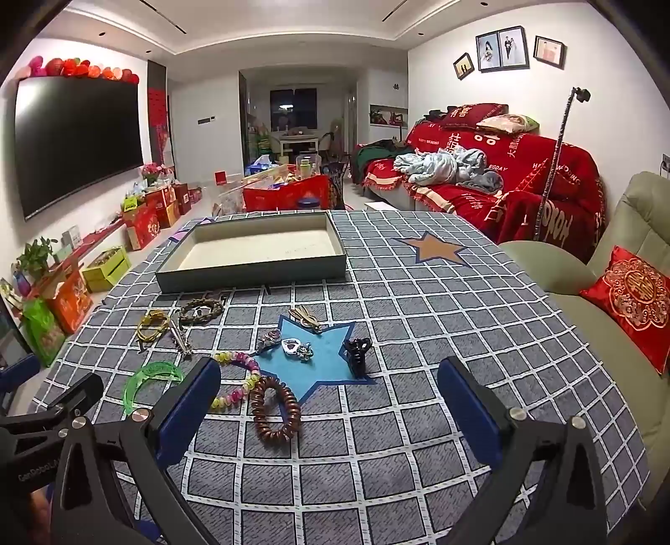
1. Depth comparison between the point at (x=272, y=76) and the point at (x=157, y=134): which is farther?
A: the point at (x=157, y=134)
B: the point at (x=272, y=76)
B: the point at (x=272, y=76)
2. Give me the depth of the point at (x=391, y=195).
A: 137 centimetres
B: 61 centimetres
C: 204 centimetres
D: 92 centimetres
C: 204 centimetres
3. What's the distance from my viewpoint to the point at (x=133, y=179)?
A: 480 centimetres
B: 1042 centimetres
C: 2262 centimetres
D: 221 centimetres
D: 221 centimetres
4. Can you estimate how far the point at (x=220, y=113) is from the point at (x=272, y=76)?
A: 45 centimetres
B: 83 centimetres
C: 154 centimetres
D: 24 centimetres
C: 154 centimetres
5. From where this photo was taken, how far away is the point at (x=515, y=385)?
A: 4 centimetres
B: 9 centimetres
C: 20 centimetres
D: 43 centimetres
C: 20 centimetres
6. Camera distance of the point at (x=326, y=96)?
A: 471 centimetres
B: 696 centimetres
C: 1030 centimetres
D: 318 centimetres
A: 471 centimetres
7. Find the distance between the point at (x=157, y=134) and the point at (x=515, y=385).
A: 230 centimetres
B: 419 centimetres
B: 419 centimetres
